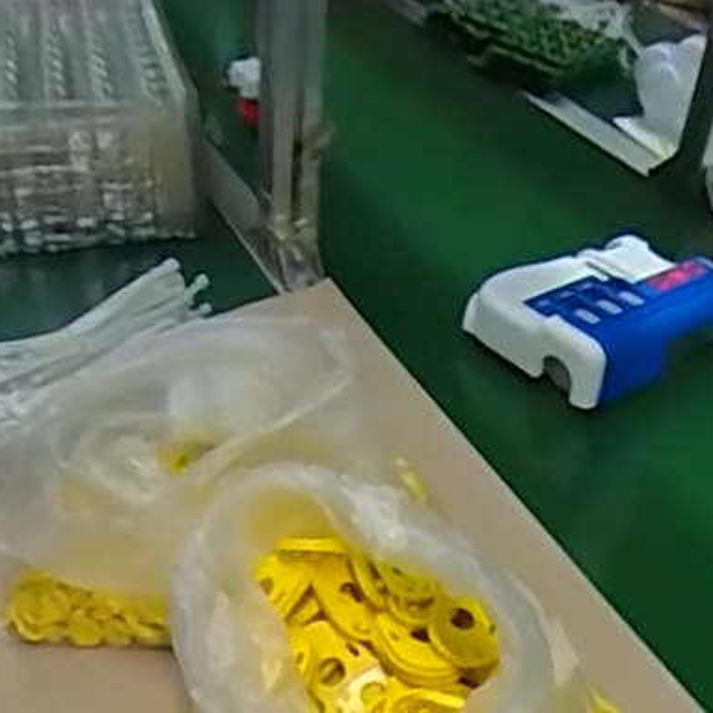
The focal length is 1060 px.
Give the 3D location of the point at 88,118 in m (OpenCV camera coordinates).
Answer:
(-0.209, -0.186, 0.826)

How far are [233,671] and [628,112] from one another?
1021 millimetres

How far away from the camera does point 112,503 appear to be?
21.61 inches

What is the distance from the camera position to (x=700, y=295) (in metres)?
0.809

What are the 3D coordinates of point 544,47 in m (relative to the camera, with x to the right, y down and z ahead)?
(0.247, -0.406, 1.430)

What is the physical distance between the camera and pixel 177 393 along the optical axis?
0.622 metres

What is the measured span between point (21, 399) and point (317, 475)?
0.229 meters

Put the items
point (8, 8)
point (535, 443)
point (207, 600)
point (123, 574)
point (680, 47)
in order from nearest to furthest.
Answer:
point (207, 600) < point (123, 574) < point (535, 443) < point (8, 8) < point (680, 47)

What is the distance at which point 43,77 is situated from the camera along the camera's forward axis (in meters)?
0.989

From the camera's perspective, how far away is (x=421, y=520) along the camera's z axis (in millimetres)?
504

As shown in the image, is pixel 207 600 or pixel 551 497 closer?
pixel 207 600

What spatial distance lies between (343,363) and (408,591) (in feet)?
0.407

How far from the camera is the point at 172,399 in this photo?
2.041ft

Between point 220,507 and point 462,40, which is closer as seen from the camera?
point 220,507

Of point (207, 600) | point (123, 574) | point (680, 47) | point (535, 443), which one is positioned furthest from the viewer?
point (680, 47)

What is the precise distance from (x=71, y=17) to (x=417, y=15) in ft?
1.872

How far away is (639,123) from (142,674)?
0.944m

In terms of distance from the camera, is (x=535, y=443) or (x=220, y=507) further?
(x=535, y=443)

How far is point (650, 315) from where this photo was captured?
77.7 cm

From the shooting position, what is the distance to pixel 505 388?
0.836 metres

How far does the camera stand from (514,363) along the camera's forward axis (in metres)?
0.797

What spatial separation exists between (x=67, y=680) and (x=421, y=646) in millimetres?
199

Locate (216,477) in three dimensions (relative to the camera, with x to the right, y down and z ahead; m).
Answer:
(-0.071, 0.062, 0.533)
